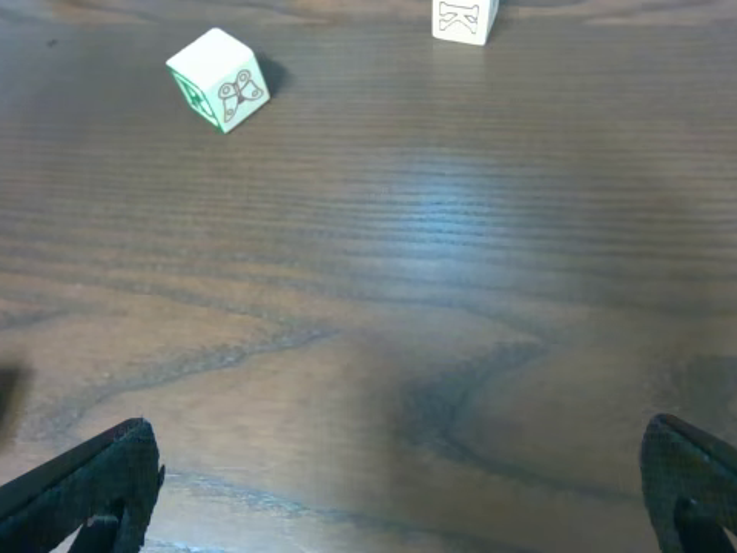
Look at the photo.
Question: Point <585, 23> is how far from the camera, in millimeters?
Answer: 253 mm

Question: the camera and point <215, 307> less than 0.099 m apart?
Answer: no

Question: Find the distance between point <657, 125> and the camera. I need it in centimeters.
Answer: 21.9 cm

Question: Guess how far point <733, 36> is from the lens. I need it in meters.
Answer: 0.238 m

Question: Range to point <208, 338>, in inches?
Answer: 7.8 in

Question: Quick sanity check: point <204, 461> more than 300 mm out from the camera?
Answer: no

